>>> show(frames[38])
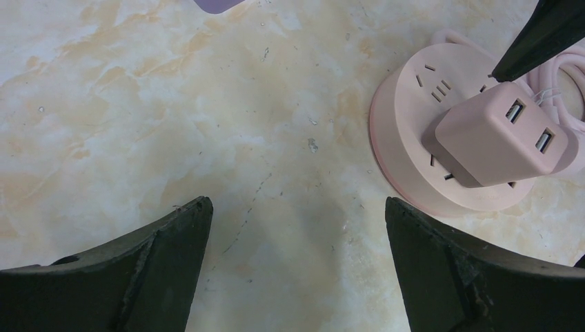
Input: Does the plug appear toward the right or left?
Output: Right
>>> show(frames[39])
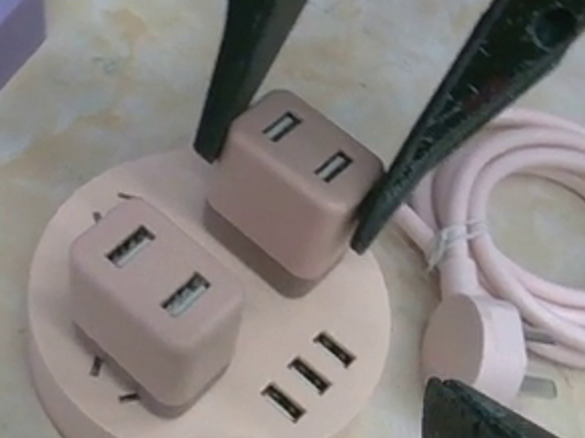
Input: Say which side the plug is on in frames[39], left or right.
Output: Left
